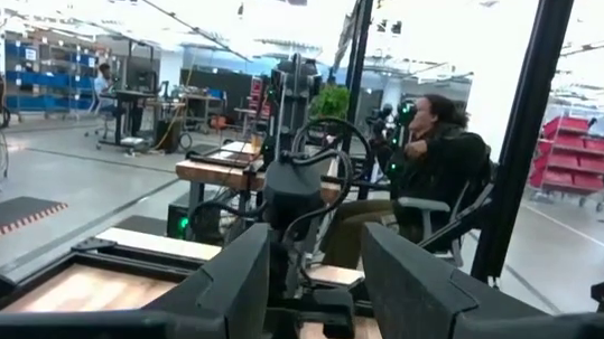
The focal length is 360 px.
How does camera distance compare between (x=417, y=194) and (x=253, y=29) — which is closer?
(x=417, y=194)

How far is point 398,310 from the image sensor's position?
81 millimetres

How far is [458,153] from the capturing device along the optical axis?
77.45 inches

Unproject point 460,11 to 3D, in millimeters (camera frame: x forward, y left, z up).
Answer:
(4679, -1991, 1995)

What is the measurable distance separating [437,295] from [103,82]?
623.4 cm

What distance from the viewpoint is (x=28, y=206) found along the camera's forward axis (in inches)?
116.37

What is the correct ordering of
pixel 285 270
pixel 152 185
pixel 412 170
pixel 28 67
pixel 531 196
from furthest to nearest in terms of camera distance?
pixel 531 196 → pixel 28 67 → pixel 152 185 → pixel 412 170 → pixel 285 270

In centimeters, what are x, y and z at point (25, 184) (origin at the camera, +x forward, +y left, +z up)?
(344.2, 274.1, -14.4)

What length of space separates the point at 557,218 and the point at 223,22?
5462 mm

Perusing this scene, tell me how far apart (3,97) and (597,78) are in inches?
274.09

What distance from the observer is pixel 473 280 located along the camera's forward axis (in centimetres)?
7.1

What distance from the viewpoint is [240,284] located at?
2.58 inches

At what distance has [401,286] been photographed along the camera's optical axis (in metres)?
0.08

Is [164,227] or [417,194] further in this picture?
[164,227]

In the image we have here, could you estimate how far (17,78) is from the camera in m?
4.77

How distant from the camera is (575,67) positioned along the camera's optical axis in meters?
4.81

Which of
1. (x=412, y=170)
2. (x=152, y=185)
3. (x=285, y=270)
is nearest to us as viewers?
(x=285, y=270)

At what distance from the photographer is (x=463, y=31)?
4759 mm

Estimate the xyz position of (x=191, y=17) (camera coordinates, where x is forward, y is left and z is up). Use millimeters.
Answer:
(5214, 1610, 2204)

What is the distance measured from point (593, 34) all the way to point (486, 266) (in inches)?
219.46

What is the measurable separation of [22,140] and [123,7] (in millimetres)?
2393

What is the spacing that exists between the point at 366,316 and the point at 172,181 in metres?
4.04

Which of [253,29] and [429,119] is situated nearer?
[429,119]
